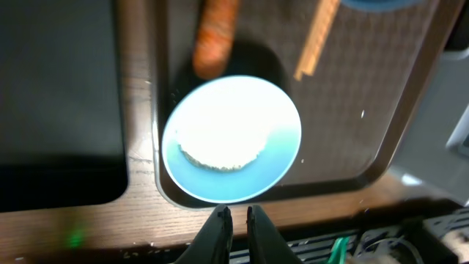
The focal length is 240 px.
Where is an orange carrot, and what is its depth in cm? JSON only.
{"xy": [215, 34], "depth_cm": 17.7}
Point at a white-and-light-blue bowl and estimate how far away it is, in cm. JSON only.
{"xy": [218, 187], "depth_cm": 23.4}
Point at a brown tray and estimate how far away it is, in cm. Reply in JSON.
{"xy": [355, 100], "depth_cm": 27.2}
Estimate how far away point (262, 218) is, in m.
0.078
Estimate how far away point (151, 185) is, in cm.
25.2
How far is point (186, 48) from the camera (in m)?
0.202
